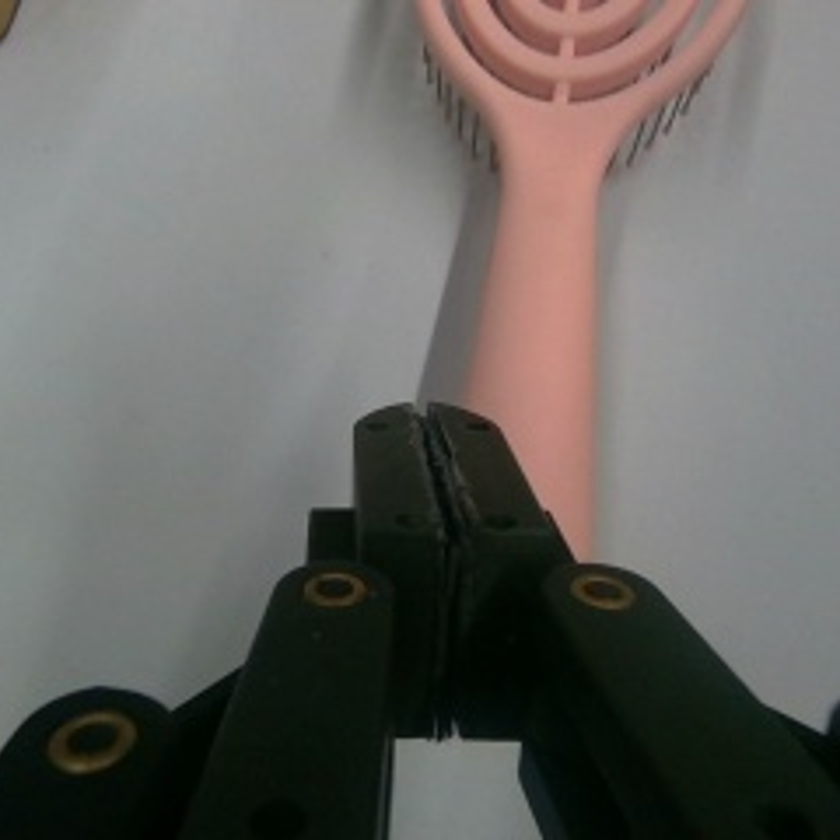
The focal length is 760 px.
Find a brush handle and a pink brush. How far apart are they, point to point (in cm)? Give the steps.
Brush handle: pixel (530, 386), depth ≈ 13.8 cm
Pink brush: pixel (579, 71), depth ≈ 15.8 cm
Difference across the image ≈ 6.8 cm
Depth difference = 15.8 - 13.8 = 2.0 cm
Total distance = √(difference across the image² + depth difference²) = √(6.8² + 2.0²) = 7.1 cm
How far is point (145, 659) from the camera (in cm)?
16.1
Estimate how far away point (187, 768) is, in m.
0.059
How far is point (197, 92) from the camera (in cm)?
19.8
